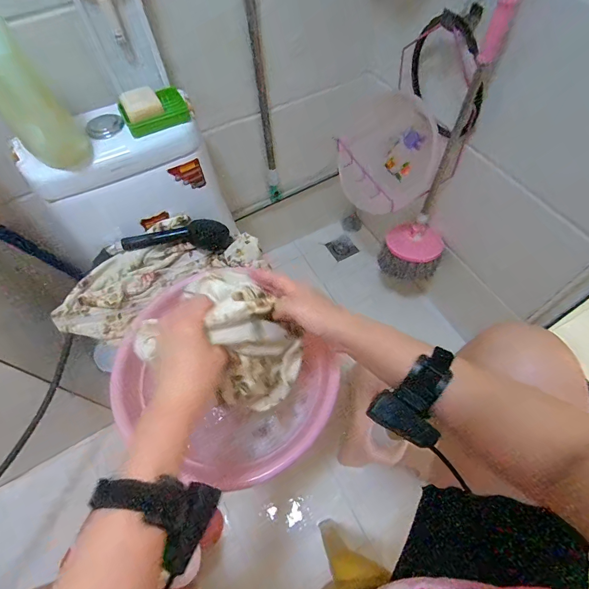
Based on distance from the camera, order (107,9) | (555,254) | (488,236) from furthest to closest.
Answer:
1. (488,236)
2. (555,254)
3. (107,9)

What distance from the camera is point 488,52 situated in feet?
2.134

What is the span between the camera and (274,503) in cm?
97.5

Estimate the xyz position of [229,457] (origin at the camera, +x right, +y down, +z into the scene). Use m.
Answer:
(-0.104, 0.259, 0.546)

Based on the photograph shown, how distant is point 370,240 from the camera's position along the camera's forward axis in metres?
1.384

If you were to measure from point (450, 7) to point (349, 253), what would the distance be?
84.3cm

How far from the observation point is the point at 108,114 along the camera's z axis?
2.149 ft

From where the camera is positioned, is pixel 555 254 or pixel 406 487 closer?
pixel 555 254

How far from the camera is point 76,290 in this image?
67.9 cm

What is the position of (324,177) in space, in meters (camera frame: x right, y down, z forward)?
(0.098, -0.383, 1.120)

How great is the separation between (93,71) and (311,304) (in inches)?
25.45

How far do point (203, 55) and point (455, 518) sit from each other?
105.5 cm

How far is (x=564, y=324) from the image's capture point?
73.7 cm

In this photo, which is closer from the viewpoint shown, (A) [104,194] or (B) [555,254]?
(A) [104,194]

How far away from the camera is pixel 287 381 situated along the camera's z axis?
0.512 m

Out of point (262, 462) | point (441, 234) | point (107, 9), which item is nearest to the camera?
point (262, 462)

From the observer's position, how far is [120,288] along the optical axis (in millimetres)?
696

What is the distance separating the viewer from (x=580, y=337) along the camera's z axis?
73.4cm

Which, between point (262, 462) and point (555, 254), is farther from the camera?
point (555, 254)

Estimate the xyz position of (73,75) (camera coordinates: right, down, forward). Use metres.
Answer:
(-0.413, -0.410, 0.643)

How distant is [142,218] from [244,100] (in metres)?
0.439

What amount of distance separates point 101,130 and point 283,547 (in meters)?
1.096

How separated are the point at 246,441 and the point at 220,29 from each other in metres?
0.887
